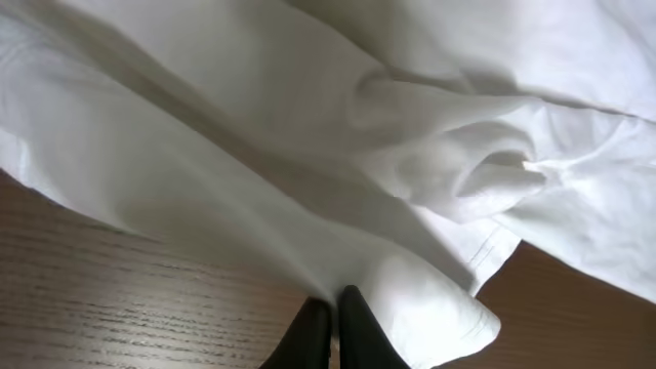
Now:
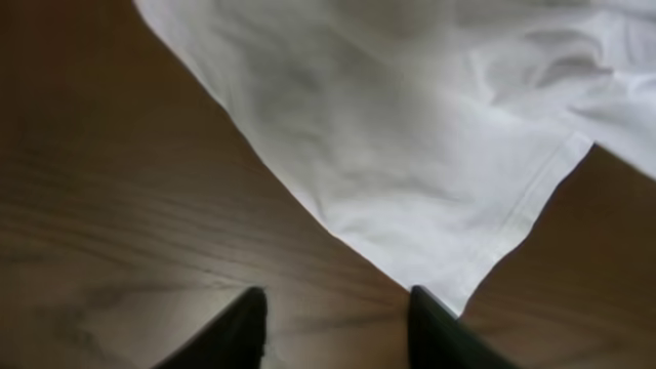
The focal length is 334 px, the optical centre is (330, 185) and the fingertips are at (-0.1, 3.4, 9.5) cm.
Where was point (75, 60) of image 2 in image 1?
out of view
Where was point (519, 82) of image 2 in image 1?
[439, 184]
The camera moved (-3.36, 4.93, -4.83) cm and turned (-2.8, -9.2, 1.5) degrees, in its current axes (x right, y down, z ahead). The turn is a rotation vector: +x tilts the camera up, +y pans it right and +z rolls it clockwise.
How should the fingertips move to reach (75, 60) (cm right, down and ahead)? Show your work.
Match in image 1: out of view, so can't triangulate
Depth: about 16.9 cm
Right of the camera: about -13.1 cm
Down from the camera: about -6.4 cm
From the fingertips = (right, down, depth) - fingertips = (-13.1, -6.4, 16.9) - (-0.1, 3.4, 9.5) = (-13.0, -9.8, 7.4) cm
Between the fingers? no
